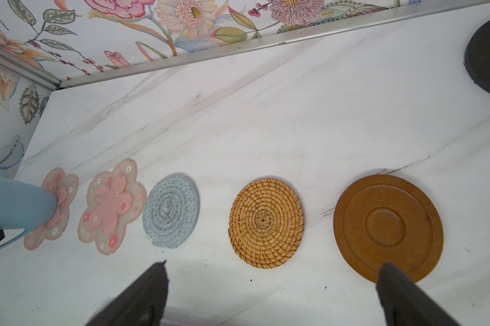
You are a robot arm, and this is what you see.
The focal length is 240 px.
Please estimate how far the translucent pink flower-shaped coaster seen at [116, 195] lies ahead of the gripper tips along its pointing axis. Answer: 28.2 cm
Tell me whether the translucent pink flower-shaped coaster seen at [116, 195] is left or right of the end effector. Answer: left
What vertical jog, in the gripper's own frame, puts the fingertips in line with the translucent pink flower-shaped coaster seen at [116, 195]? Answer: down by 17.8 cm
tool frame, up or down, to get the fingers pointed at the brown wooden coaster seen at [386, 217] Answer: down
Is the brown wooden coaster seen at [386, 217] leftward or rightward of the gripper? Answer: right
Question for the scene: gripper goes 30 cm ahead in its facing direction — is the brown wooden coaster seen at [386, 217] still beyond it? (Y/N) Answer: N
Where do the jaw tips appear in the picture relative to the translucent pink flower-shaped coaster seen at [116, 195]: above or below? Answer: below
